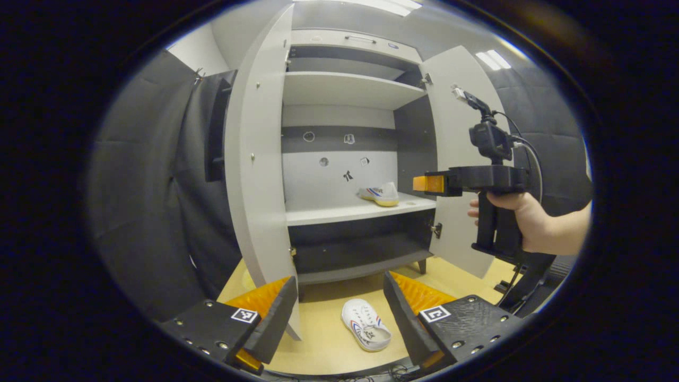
Query: So how far away from us is point 373,132 in this picture? Round it. Write numbers in words.
Result: sixty-seven centimetres
Query: Roughly how far is point 422,78 from point 423,87 in the actual scene? Round it. Write numbers in words.
Result: four centimetres
Query: Could you estimate how far point 422,78 is from the camera? Round it. Write numbers in words.
Result: forty-three centimetres
